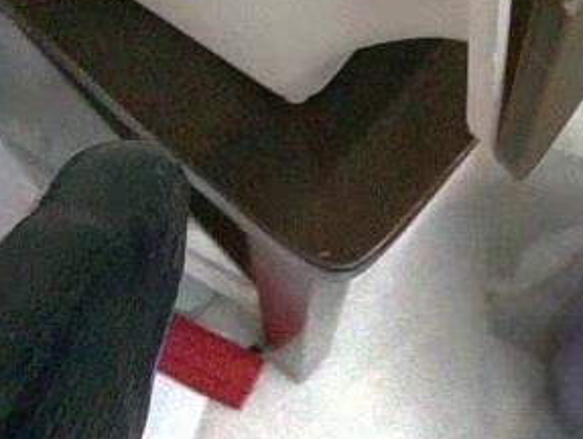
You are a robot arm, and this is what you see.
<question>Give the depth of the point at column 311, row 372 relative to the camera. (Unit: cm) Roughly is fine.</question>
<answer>74</answer>
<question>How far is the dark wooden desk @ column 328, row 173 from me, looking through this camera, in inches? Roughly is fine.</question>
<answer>14</answer>
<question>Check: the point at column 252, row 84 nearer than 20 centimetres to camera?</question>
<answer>no</answer>
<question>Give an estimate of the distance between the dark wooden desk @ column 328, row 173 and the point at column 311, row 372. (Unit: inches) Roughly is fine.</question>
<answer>17</answer>
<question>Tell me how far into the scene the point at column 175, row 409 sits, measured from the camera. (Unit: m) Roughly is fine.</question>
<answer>0.72</answer>
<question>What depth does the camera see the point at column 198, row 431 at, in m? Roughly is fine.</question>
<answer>0.73</answer>
